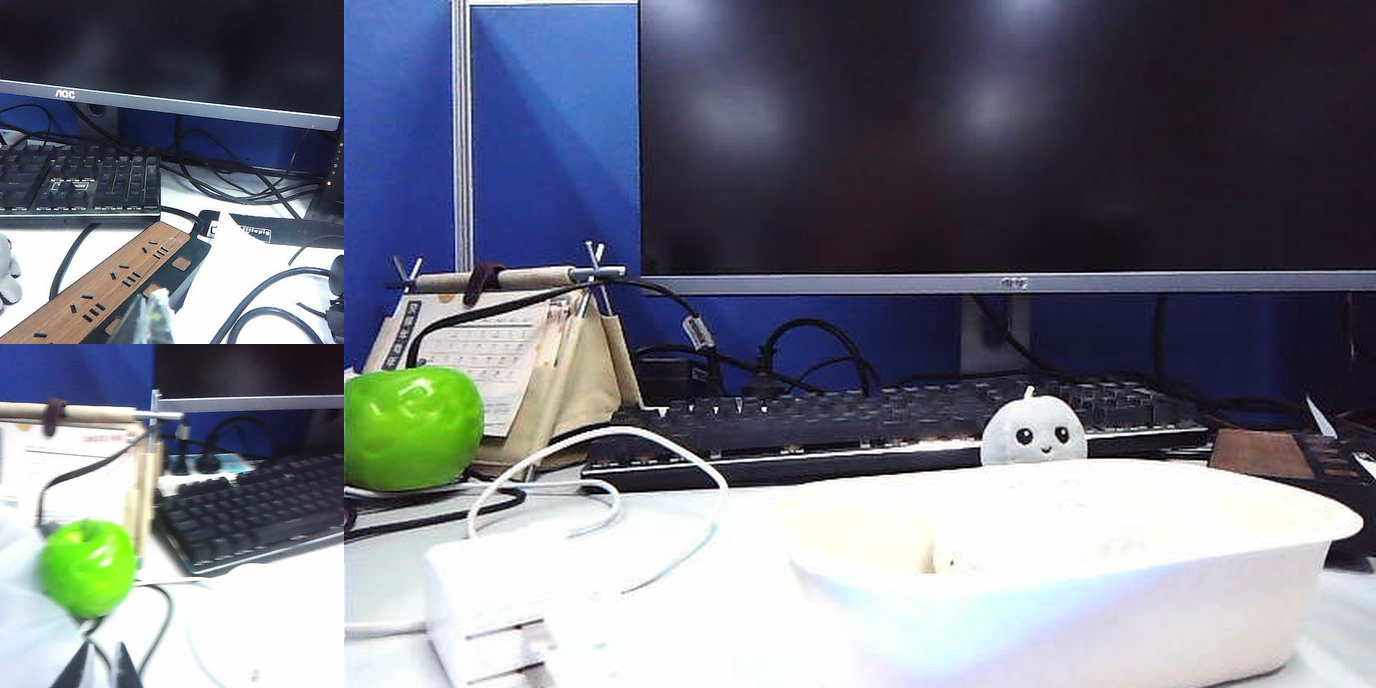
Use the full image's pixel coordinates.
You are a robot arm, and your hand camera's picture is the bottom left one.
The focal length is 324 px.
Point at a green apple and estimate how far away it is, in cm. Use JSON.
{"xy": [88, 567], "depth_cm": 24.0}
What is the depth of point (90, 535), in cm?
26.6
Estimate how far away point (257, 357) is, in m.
0.362
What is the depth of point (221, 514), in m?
0.362
